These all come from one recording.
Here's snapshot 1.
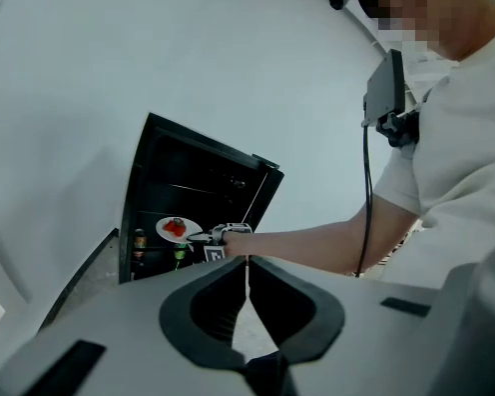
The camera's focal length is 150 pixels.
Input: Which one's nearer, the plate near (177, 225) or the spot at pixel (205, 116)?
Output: plate near (177, 225)
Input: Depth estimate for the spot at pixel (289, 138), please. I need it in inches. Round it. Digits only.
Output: 40
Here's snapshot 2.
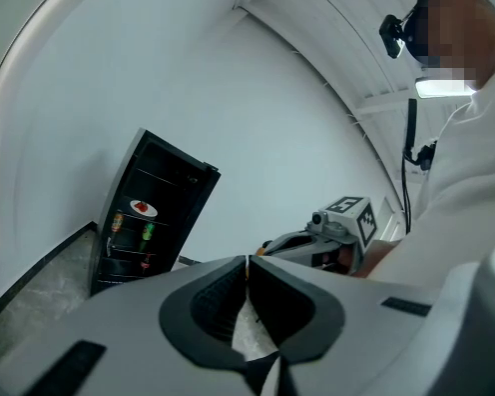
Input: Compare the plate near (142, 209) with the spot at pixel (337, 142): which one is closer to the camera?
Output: plate near (142, 209)
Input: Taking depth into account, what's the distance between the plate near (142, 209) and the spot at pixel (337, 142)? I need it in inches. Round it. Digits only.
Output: 79
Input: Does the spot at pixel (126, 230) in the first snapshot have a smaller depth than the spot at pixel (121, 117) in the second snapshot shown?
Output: Yes
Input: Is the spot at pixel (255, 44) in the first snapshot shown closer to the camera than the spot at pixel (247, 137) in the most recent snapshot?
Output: Yes
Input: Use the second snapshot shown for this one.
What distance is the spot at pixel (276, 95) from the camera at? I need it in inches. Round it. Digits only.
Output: 49
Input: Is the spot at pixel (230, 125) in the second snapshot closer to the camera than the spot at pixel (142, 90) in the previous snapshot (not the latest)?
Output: No
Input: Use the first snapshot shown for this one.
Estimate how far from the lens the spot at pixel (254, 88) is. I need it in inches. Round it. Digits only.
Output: 32
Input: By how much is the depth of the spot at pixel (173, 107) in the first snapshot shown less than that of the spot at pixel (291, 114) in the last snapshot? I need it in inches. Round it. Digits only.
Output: 21
